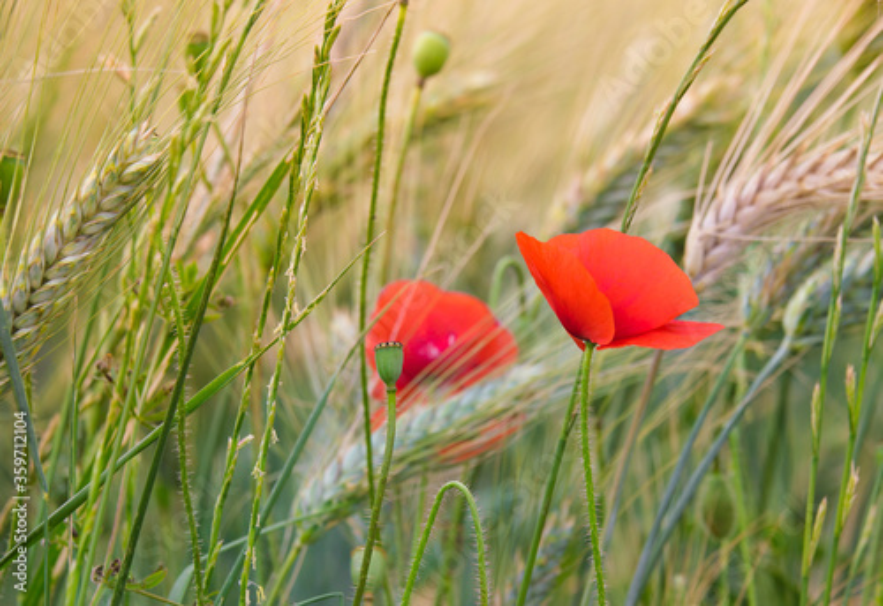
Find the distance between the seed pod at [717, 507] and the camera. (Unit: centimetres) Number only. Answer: 48.5
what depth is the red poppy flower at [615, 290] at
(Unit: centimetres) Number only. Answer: 37.5
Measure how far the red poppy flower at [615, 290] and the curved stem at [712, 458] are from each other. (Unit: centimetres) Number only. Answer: 10.1
